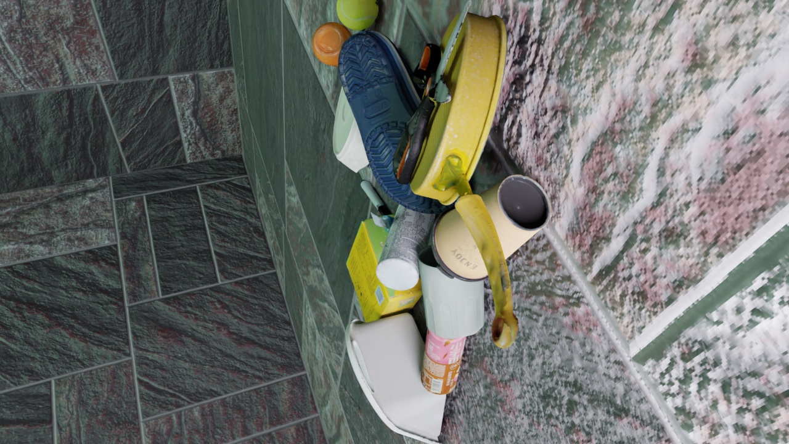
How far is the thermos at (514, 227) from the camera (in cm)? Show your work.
Opposite edges: (441, 270), (539, 184)
True size parallel to the image plane ≈ 14.1 cm
Size in the image = sqrt((539 - 441)^2 + (270 - 184)^2) = 130 px
Focal length ≈ 570 px
Distance from the camera = focal length * true size / size in the image = 570 * 14.1 / 130 = 61.8 cm
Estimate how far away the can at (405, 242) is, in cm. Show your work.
Opposite edges: (413, 211), (392, 289)
True size parallel to the image plane ≈ 11.5 cm
Size in the image = sqrt((413 - 392)^2 + (289 - 211)^2) = 81 px
Distance from the camera = focal length * true size / size in the image = 570 * 11.5 / 81 = 80.9 cm
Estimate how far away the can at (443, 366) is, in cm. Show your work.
Opposite edges: (445, 338), (435, 393)
True size parallel to the image plane ≈ 8.5 cm
Size in the image = sqrt((445 - 435)^2 + (393 - 338)^2) = 56 px
Distance from the camera = focal length * true size / size in the image = 570 * 8.5 / 56 = 86.5 cm
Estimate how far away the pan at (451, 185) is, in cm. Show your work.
Opposite edges: (487, 16), (500, 348)
True size parallel to the image plane ≈ 31.9 cm
Size in the image = sqrt((500 - 487)^2 + (348 - 16)^2) = 332 px
Distance from the camera = focal length * true size / size in the image = 570 * 31.9 / 332 = 54.8 cm
